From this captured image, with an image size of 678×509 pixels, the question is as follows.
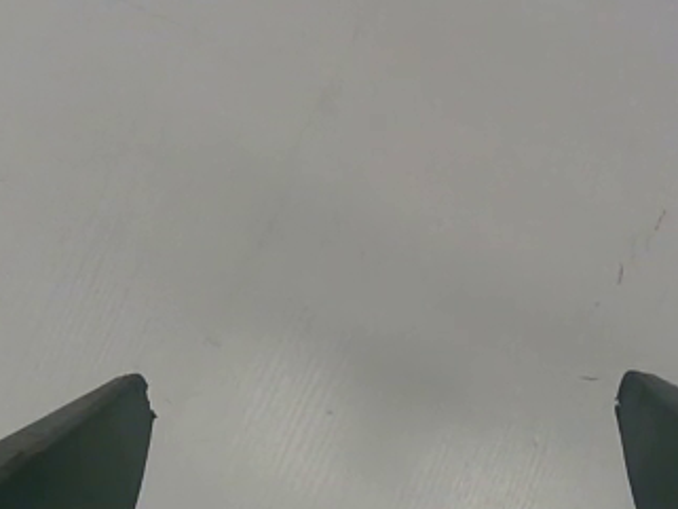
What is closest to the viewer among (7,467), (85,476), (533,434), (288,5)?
(7,467)

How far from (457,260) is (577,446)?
13.6 centimetres

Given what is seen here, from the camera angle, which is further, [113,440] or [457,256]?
[457,256]

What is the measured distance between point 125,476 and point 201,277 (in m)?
0.389

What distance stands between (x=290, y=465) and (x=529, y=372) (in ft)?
0.515

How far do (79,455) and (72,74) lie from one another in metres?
0.474

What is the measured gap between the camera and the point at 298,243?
52.1 cm

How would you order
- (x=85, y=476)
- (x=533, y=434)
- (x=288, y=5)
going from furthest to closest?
(x=288, y=5), (x=533, y=434), (x=85, y=476)

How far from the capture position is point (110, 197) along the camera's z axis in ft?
1.747

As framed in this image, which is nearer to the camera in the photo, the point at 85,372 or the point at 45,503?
the point at 45,503

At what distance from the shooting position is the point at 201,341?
0.514 meters

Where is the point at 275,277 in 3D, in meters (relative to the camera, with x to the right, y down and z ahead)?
(-0.039, 0.015, 0.518)

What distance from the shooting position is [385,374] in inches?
19.89

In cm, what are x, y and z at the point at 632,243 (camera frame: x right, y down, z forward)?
(18.5, -0.7, 51.0)

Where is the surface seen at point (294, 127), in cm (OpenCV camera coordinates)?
(-2.8, -8.0, 53.4)

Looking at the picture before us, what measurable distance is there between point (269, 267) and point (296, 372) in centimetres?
6.8

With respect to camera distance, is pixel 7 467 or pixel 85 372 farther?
pixel 85 372

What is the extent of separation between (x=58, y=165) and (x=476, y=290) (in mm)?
277

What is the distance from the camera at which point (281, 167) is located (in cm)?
53.0

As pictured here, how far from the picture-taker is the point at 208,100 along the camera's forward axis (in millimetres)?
540

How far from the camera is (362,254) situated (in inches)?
20.40

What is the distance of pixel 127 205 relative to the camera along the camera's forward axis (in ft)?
1.743

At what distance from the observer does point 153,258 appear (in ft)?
1.721
